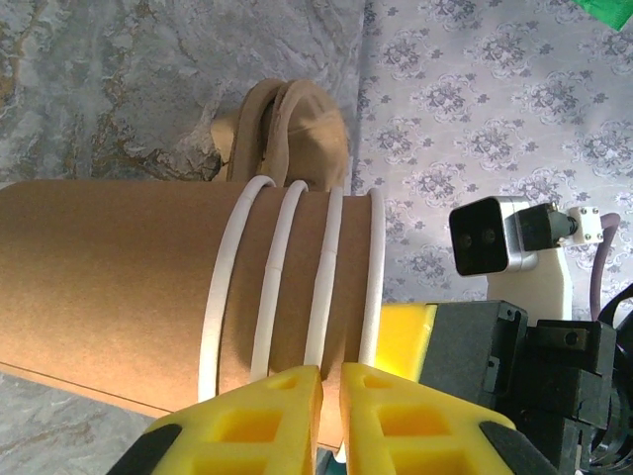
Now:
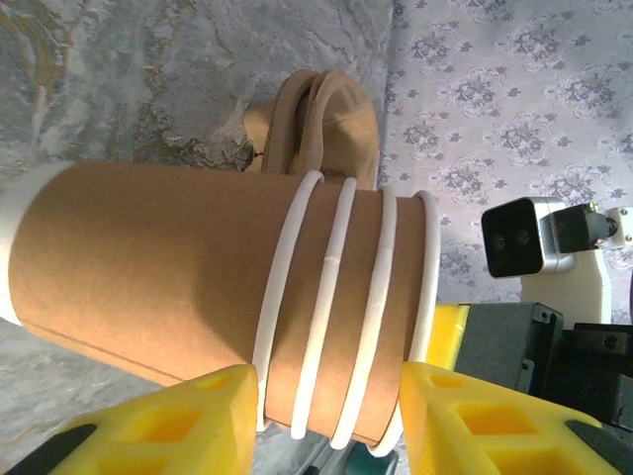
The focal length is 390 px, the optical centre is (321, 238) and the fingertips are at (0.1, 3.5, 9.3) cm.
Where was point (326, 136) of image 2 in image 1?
[294, 144]
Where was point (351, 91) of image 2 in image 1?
[317, 100]
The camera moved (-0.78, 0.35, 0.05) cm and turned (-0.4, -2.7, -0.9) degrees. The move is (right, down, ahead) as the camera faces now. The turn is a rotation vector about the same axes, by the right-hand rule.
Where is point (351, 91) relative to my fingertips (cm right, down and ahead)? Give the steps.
Match in image 1: (317, 100)
Lens distortion: small
Without the rotation = (317, 100) rotated by (0.4, 2.7, 0.9) degrees = (338, 97)
Parallax in x = 338 - 351 = -13 px
Pixels from centre = 338 - 321 = 17 px
Depth = (focal length * move right - pixels from centre * move ahead) / parallax = (390 * (-0.78) - 17 * 0.05) / (-13) = (-304.2 - 0.85) / (-13) = -305.05 / (-13) = 23.5 cm
Right of the camera = (x - centre x) * depth / focal length = (351 - 321) * 23.5 / 390 = 1.8 cm
Down from the camera = (y - centre y) * depth / focal length = (91 - 238) * 23.5 / 390 = -8.9 cm
From the fingertips = (right, down, depth) - fingertips = (1.8, -8.9, 23.5) - (0.1, 3.5, 9.3) = (1.7, -12.4, 14.2) cm
Would the fingertips close on that exact spot? no
